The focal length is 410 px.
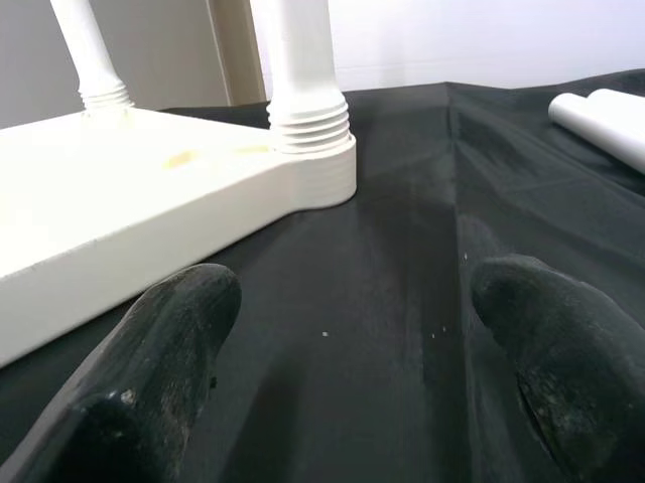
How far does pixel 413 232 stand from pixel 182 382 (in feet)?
0.505

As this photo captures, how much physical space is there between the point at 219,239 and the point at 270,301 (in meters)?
0.050

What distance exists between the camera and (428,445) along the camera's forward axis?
0.339 ft

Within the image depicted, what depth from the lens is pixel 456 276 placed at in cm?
16.8

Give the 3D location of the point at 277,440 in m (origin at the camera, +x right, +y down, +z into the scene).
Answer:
(-0.013, 0.057, 0.112)

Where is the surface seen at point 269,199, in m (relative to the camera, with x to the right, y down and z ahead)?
(-0.029, -0.019, 0.218)

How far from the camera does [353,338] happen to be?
0.144 m

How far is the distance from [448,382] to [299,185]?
139 millimetres

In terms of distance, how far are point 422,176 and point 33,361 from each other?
0.732 feet

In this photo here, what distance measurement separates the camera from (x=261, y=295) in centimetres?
17.2

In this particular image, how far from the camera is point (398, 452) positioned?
0.342ft

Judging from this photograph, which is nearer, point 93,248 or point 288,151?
point 93,248

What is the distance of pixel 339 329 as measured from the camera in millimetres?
149

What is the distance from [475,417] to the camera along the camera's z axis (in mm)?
107

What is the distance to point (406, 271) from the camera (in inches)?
6.92

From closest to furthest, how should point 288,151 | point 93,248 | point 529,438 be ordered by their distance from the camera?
point 529,438, point 93,248, point 288,151

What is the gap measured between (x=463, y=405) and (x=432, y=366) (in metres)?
0.017

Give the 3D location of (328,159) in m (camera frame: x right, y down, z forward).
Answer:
(0.003, -0.042, 0.224)

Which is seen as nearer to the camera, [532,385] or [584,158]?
[532,385]

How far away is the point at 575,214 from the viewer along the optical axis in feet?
0.660

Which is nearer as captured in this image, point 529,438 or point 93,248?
point 529,438

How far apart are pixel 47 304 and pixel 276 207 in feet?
0.372

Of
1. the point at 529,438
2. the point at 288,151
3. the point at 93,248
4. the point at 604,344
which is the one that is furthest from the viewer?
the point at 288,151
